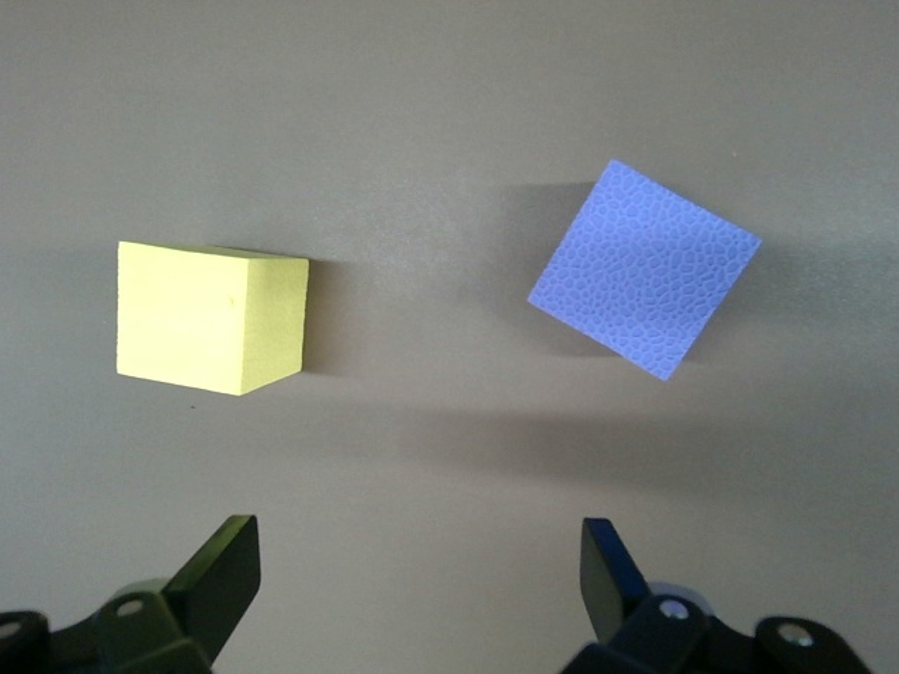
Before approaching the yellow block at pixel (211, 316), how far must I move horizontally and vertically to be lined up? About 93 millimetres left and 67 millimetres up.
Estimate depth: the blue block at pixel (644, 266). 195 millimetres from the camera.
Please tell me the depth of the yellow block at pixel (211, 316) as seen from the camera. The yellow block at pixel (211, 316) sits about 230 millimetres away.
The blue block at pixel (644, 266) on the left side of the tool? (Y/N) N
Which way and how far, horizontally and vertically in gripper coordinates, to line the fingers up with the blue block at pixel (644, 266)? Aligning the claw with the blue block at pixel (644, 266) in gripper coordinates takes 78 millimetres right and 87 millimetres up.
